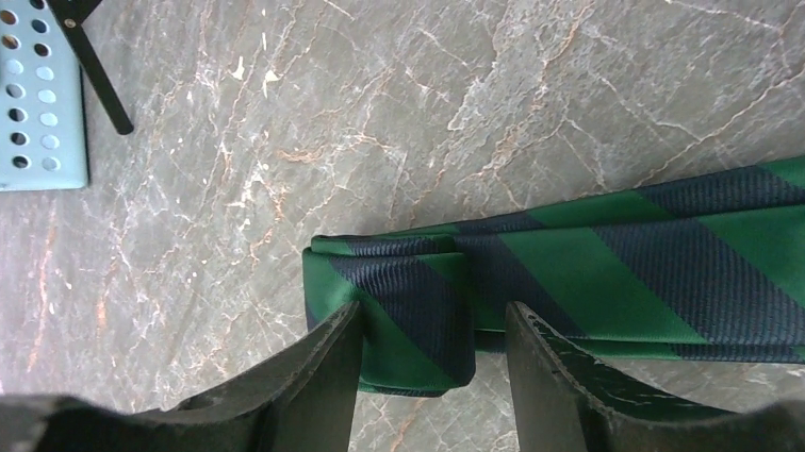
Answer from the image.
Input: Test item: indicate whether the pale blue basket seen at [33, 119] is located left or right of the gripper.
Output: That's left.
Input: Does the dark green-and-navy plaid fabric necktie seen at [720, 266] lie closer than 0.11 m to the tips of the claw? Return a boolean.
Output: true
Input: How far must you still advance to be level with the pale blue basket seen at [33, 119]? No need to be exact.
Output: 0.18 m from the fingertips.
